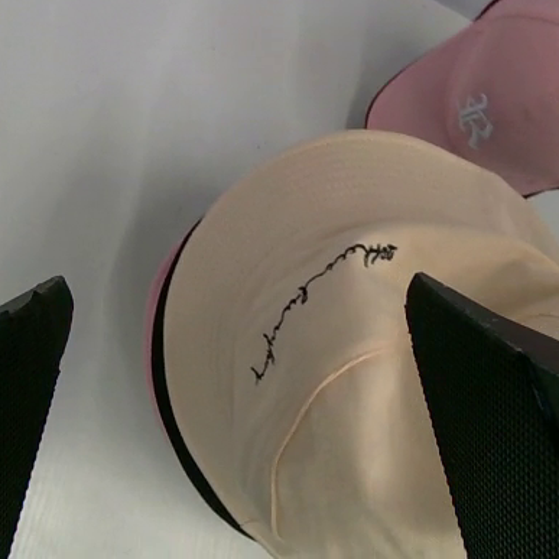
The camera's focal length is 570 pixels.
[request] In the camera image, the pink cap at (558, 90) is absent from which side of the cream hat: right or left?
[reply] left
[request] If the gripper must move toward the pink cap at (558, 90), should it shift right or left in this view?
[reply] right
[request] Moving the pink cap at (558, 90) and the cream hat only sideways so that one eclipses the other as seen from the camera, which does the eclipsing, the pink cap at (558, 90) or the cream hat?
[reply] the cream hat
